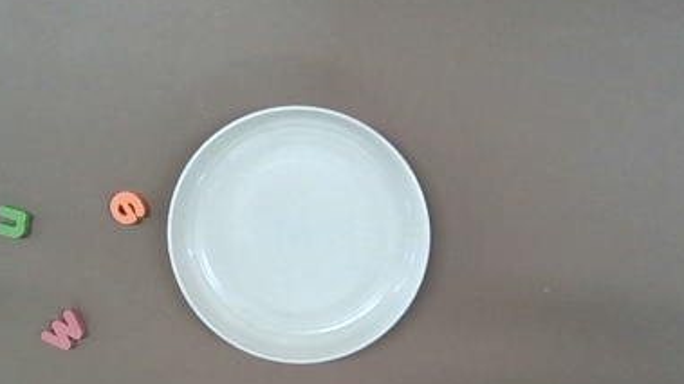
width of the plate seen at (300,222): 7.8 inches
camera depth of the plate seen at (300,222): 21.5 inches
